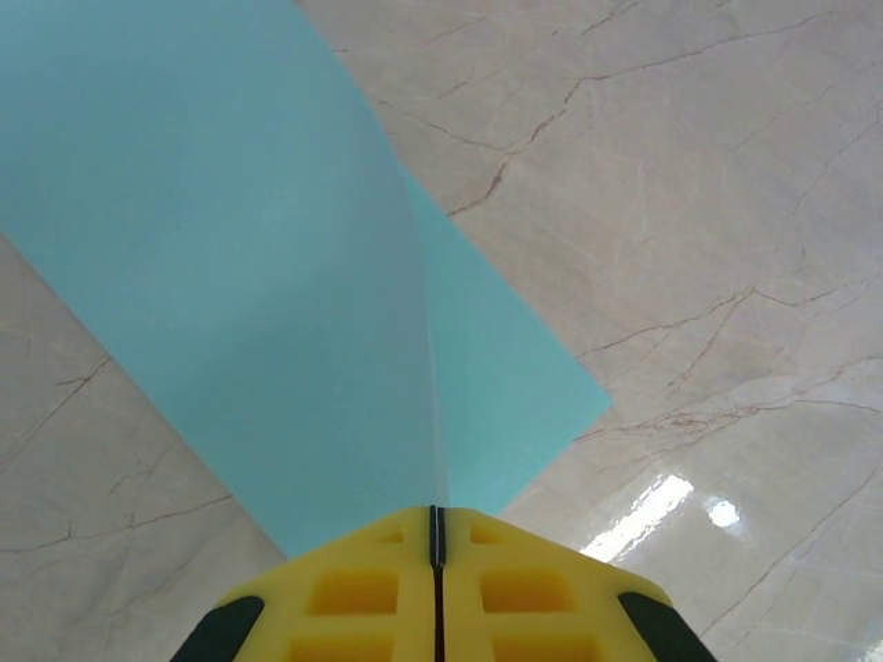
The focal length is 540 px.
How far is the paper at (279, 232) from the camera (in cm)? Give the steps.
Real span ≈ 9.6 cm
Endpoints: (119, 361), (388, 147)
Span in the image = √((388 − 119)² + (361 − 147)²) = 344 px
Depth = focal length × real span ÷ span in the image = 540 × 9.6 ÷ 344 = 15.1 cm
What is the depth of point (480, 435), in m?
0.153
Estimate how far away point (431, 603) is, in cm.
6.1
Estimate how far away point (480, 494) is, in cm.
15.1
